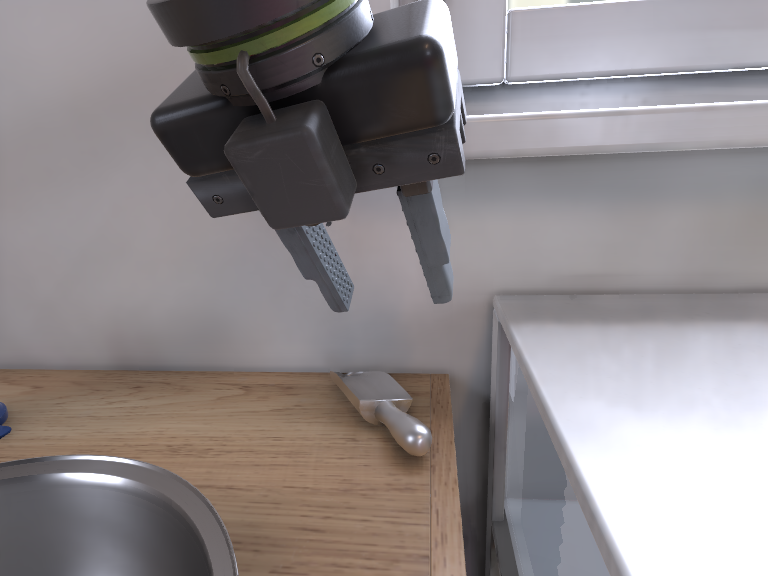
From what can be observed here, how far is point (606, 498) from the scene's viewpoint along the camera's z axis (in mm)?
159

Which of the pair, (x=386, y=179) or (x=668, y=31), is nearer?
(x=386, y=179)

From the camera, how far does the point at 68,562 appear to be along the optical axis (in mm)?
178

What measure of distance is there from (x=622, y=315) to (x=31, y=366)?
0.588 metres

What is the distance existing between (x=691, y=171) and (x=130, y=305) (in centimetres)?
52.8

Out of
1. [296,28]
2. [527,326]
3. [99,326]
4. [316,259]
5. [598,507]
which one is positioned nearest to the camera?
[296,28]

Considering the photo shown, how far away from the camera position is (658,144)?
302 millimetres

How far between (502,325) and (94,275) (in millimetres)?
397

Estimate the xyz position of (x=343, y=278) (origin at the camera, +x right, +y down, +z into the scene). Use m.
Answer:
(-0.023, -0.005, 0.246)

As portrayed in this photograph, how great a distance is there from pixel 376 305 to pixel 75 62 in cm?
34.1

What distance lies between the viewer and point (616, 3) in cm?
38.5

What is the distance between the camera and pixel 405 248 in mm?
400

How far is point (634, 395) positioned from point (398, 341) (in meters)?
0.231

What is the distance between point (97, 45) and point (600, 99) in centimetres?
46.0

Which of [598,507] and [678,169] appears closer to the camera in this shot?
[598,507]

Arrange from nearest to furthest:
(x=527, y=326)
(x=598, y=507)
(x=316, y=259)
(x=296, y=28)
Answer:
(x=296, y=28) < (x=598, y=507) < (x=316, y=259) < (x=527, y=326)

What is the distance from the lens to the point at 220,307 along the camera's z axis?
43.5 cm

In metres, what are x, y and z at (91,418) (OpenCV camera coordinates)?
(-0.250, 0.112, 0.375)

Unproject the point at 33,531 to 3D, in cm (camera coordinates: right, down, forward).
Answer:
(-14.1, 9.8, 17.6)

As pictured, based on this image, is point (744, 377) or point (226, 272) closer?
point (744, 377)

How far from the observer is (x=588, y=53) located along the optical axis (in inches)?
15.64

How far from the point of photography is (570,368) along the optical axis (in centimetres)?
25.7

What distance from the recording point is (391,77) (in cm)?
13.5
